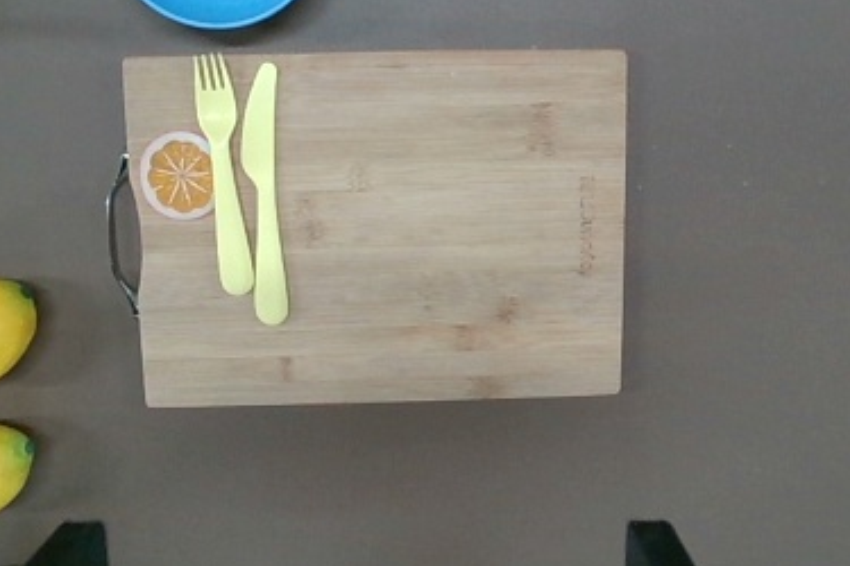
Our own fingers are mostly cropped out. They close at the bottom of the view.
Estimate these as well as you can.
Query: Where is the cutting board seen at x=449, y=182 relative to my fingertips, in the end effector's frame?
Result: Right: 1.0 inches; up: 1.7 inches; forward: 16.7 inches
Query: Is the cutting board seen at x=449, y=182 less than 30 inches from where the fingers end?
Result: Yes
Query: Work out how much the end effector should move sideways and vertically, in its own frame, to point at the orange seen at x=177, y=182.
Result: Left: 5.9 inches; up: 1.7 inches
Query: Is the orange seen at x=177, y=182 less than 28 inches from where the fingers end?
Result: Yes
